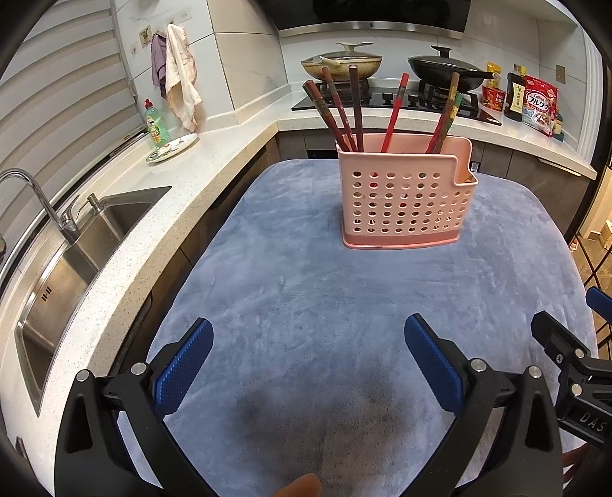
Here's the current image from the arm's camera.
Question: how far is it the point at (x=480, y=143) to the blue mat at (x=306, y=291)
Answer in cm. Use a full sentence.
Answer: distance from the point at (x=480, y=143) to the blue mat at (x=306, y=291) is roughly 70.7 cm

Question: How much extra distance from the camera does the point at (x=480, y=143) have compared with the blue mat at (x=306, y=291)? Answer in cm. Use a full sentence.
Answer: From the camera, the point at (x=480, y=143) is more distant than the blue mat at (x=306, y=291) by 24.0 cm.

Question: What is the range offset of the point at (x=284, y=298) behind the point at (x=330, y=363)? Answer in cm. Use a full sentence.
Answer: Taking the point at (x=330, y=363) as the reference, the point at (x=284, y=298) is farther away by 6.3 cm.

Question: What is the distance between the camera and the point at (x=386, y=210)? Answer in cm. Use a full sentence.
Answer: The camera depth at the point at (x=386, y=210) is 27.8 cm.

Question: i need the depth for the point at (x=134, y=326)
Answer in cm. Use a full sentence.
Answer: Looking through the camera, the point at (x=134, y=326) is about 27.0 cm away.

